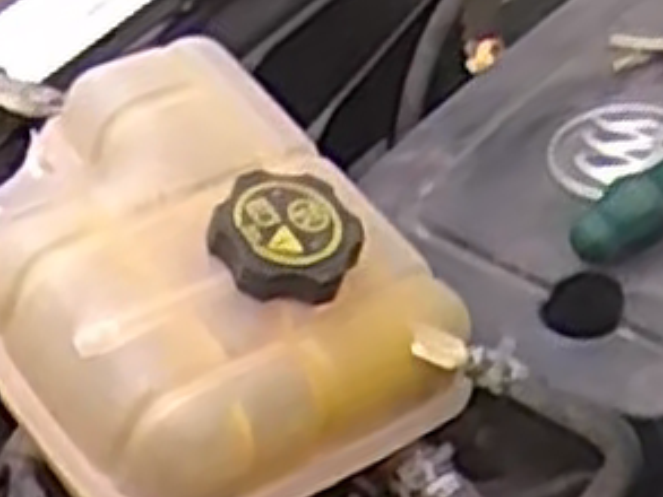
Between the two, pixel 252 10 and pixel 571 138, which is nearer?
pixel 571 138

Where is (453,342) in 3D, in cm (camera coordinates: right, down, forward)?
(5.1, 4.0, 69.8)

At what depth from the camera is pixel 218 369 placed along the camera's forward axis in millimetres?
654

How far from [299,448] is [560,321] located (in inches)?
6.05

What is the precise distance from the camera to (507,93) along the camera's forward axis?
896 mm

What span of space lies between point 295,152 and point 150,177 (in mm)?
69

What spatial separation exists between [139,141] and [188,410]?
0.16m

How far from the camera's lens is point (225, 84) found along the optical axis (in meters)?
0.77

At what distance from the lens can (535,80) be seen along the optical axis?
0.90 metres

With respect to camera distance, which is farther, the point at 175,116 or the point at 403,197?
the point at 403,197

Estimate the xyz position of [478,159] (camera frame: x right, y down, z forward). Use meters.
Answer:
(0.075, -0.046, 0.859)

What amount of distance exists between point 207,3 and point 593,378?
1.569 feet

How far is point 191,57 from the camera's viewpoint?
77.9 centimetres

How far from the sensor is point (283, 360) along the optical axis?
0.66 m

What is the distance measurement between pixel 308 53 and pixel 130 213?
0.55 meters

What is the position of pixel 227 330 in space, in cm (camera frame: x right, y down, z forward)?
(-4.3, 3.4, 67.0)

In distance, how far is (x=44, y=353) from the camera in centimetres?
67.5

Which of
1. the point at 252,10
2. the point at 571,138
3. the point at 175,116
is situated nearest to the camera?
the point at 175,116

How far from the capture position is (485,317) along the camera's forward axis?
0.77 metres

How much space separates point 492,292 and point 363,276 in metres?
0.11

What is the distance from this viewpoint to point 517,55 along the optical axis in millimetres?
921

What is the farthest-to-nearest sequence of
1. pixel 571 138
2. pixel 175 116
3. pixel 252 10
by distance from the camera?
1. pixel 252 10
2. pixel 571 138
3. pixel 175 116
